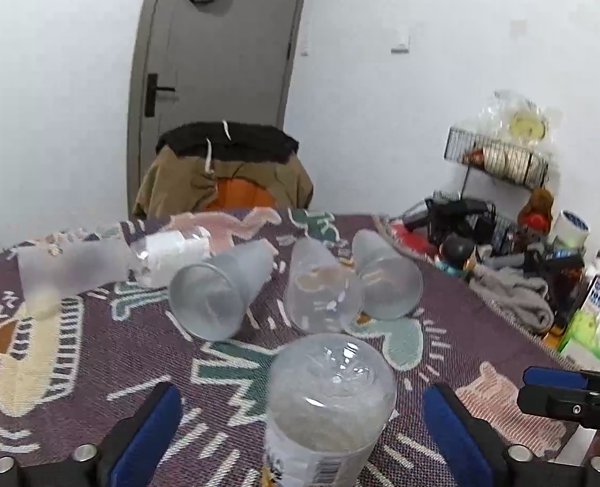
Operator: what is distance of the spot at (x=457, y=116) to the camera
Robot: 927 mm
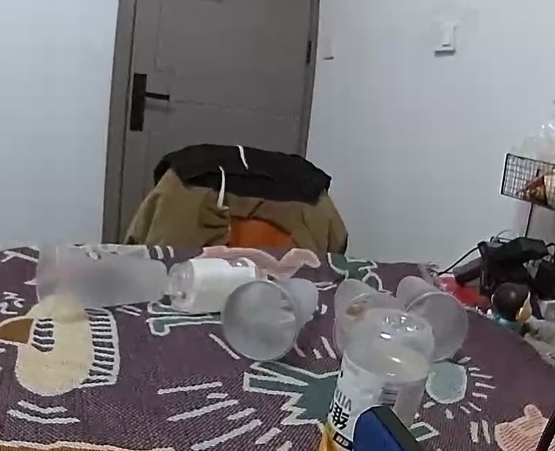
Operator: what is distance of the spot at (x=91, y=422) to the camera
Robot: 327 mm
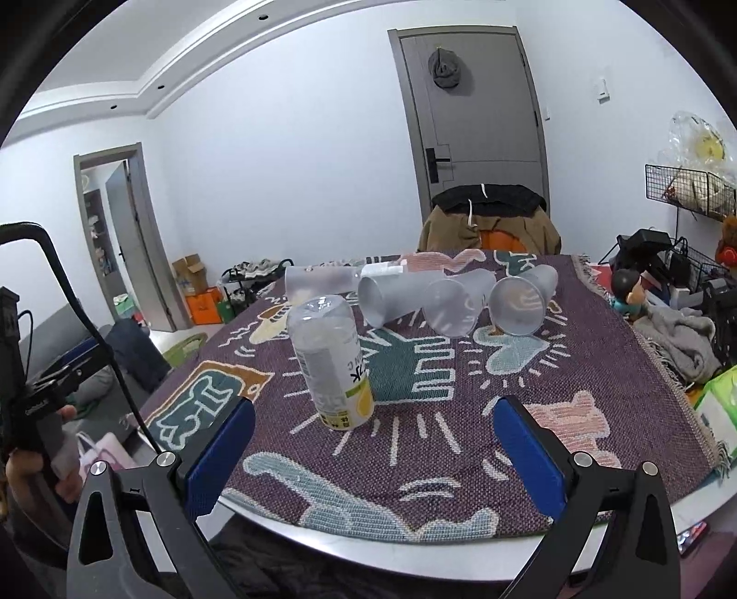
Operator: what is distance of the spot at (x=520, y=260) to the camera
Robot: 586 mm
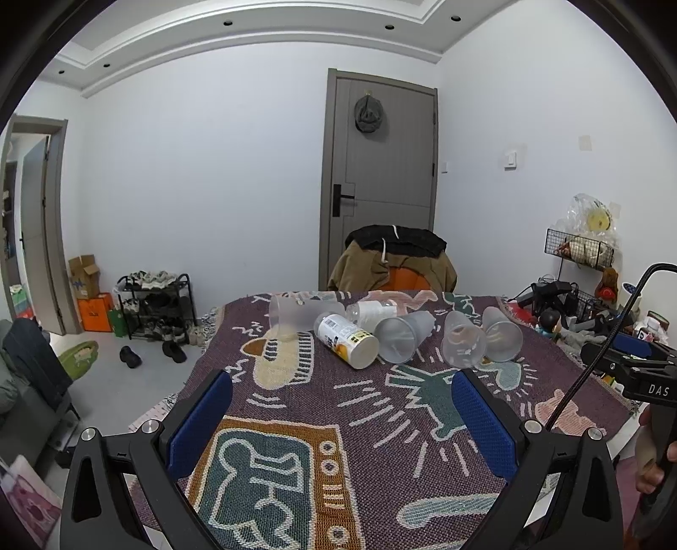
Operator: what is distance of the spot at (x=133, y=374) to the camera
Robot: 1296 mm
